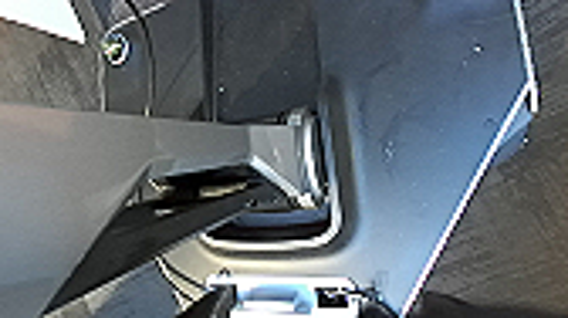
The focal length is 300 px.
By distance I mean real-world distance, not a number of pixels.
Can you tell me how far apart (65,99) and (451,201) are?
1120 millimetres

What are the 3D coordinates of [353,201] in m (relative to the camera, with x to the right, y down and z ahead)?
(0.099, 0.051, 0.377)

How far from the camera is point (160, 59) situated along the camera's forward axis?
50.1 centimetres

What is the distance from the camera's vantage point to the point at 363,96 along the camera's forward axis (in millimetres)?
381

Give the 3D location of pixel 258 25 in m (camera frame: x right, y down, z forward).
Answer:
(-0.026, -0.209, 0.451)

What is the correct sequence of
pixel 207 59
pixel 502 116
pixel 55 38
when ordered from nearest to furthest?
pixel 502 116 → pixel 207 59 → pixel 55 38

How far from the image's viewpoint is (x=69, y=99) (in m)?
0.961

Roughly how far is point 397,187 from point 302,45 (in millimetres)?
236

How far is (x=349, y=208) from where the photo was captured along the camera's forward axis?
0.378m

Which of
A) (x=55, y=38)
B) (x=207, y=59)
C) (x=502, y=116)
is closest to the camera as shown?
(x=502, y=116)

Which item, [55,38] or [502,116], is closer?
[502,116]

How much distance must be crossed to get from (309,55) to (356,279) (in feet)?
1.010

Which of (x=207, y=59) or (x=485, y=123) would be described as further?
(x=207, y=59)

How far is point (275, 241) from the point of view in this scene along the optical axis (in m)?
0.404

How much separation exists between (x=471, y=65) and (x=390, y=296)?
0.930ft

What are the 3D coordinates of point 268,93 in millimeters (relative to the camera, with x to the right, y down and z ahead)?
(-11, -104, 446)

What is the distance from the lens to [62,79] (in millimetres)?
960

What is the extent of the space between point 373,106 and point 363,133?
36 millimetres

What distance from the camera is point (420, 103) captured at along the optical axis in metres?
0.352

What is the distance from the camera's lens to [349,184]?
380 mm

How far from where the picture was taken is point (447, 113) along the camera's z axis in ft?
1.111

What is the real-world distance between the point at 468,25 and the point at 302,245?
32.9cm

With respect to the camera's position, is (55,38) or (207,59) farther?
(55,38)
